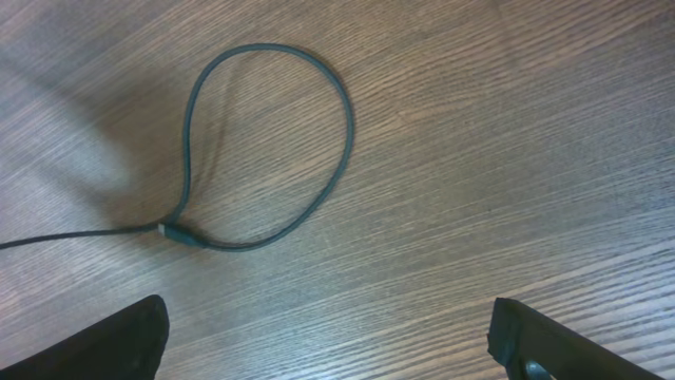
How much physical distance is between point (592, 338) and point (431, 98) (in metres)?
0.178

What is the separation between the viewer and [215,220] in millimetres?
253

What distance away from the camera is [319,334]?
245mm

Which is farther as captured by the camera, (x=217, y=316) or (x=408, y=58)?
(x=217, y=316)

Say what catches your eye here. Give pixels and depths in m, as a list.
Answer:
- small plug (181, 233): 0.256 m

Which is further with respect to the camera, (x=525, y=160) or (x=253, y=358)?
(x=253, y=358)

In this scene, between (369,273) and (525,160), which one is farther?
(369,273)

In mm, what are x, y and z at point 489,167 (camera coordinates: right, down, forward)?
(97, -14, 212)

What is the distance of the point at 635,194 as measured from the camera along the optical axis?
0.197 metres

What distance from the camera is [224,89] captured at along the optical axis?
0.797 feet

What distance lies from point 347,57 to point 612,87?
0.156m

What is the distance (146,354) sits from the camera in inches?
3.27

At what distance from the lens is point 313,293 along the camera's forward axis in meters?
0.243

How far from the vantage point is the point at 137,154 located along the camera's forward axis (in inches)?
10.32

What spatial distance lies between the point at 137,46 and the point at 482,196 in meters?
0.268

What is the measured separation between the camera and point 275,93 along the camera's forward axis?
0.235m

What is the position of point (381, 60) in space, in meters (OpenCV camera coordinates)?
(0.030, -0.082, 0.219)

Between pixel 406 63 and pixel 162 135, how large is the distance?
0.183m
